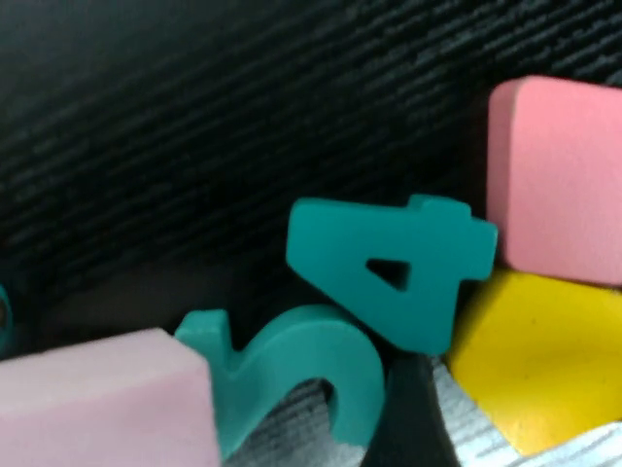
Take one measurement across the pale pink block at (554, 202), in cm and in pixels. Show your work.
Real size ≈ 3.4 cm
Opposite edges: (554, 79), (554, 276)
Apparent size = 276 - 79 = 197 px
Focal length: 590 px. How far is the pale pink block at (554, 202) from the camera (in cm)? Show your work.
Depth = focal length * real size / apparent size = 590 * 3.4 / 197 = 10.2 cm
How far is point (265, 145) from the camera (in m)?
0.109
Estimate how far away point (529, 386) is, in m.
0.108
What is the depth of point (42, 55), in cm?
10.5
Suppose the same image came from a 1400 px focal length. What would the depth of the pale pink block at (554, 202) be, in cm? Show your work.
Depth = focal length * real size / apparent size = 1400 * 3.4 / 197 = 24.2 cm
